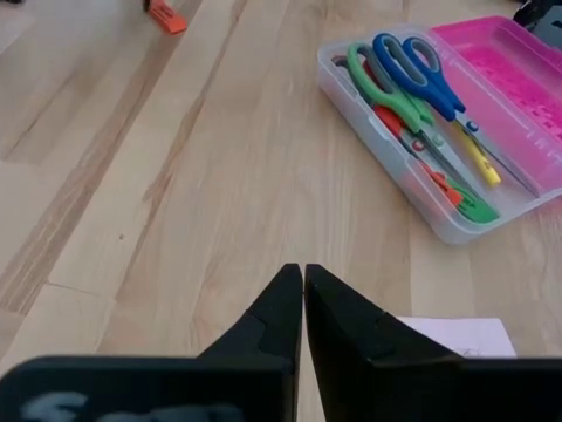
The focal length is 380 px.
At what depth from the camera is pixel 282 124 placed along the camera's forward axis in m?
0.334

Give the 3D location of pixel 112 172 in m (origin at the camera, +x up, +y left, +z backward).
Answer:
(0.028, 0.125, -0.276)

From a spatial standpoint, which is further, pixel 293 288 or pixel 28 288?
pixel 28 288

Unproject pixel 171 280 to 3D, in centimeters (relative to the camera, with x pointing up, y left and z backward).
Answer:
(-4.5, 7.0, -24.0)

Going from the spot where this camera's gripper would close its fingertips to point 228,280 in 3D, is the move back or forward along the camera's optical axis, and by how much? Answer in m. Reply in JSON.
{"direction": "forward", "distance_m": 0.137}

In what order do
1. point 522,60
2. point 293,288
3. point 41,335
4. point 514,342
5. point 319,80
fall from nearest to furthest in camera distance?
1. point 293,288
2. point 41,335
3. point 514,342
4. point 319,80
5. point 522,60

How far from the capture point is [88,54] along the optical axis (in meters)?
0.343

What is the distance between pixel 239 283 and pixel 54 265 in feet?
0.385

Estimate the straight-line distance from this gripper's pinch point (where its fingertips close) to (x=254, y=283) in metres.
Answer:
0.144

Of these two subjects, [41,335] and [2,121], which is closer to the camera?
[41,335]

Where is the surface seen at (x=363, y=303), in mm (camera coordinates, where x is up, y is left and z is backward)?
(-19, -17, -79)

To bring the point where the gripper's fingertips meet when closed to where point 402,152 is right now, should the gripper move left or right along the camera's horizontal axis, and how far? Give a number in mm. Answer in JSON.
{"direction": "right", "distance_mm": 85}

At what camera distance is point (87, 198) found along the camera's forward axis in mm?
261

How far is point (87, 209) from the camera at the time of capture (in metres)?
0.256

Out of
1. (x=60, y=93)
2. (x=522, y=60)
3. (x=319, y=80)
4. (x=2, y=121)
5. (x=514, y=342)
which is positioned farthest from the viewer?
(x=522, y=60)

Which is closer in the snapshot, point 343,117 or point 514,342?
point 514,342

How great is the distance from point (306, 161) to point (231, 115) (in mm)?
78

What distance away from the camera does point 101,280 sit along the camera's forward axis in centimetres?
23.1

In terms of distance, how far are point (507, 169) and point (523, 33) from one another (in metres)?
0.206

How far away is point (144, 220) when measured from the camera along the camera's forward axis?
0.852 ft

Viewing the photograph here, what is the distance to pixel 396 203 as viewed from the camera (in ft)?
1.007

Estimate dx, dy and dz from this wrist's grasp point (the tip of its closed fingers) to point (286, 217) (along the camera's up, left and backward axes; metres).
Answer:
(0.014, 0.002, -0.172)

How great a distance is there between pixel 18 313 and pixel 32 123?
15.5 centimetres

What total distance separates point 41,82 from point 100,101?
55 mm

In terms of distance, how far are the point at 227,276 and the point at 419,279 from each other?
0.135 metres

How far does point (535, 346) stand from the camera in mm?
260

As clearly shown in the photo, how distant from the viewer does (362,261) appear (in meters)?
0.272
